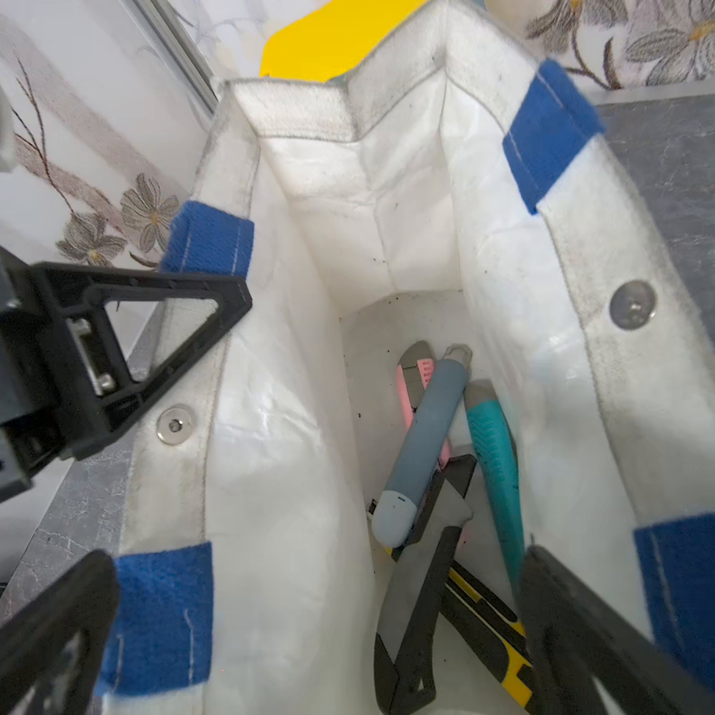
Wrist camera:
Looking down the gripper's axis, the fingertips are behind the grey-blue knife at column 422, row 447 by 7 inches.
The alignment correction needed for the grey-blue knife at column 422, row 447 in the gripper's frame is 3 inches to the right and 4 inches down.
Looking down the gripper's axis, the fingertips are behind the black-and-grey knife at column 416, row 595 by 4 inches.
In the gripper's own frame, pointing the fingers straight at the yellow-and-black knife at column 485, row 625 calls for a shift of 4 inches to the right and 7 inches down.
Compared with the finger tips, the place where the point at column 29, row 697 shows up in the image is lower.
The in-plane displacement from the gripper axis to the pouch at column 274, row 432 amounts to 1 inch to the left and 1 inch down.
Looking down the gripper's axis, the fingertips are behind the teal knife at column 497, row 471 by 6 inches.
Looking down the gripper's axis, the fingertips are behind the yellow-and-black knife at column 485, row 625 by 4 inches.
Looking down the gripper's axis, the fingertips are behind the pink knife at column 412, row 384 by 9 inches.
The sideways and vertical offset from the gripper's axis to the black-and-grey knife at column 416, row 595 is 2 inches to the right and 6 inches down.
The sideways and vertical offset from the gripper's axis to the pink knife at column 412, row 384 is 3 inches to the right and 4 inches down.
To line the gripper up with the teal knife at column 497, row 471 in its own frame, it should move 5 inches to the right and 4 inches down.
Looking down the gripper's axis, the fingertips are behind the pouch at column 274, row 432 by 3 inches.
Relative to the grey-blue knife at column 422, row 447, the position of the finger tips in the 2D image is lower.
